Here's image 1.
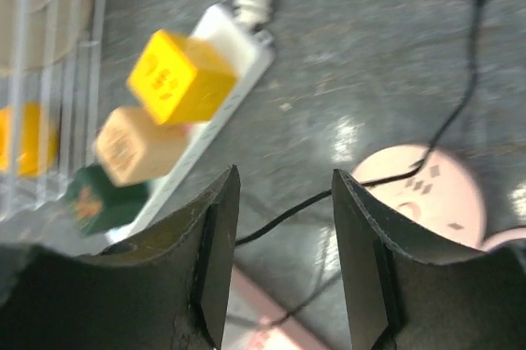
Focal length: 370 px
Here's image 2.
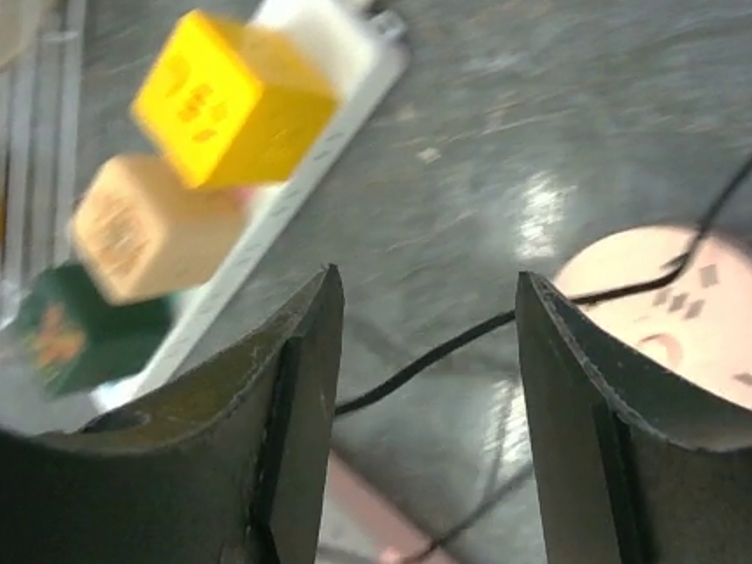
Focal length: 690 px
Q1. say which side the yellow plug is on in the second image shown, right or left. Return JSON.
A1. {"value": "left"}

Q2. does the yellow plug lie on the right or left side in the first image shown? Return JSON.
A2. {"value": "left"}

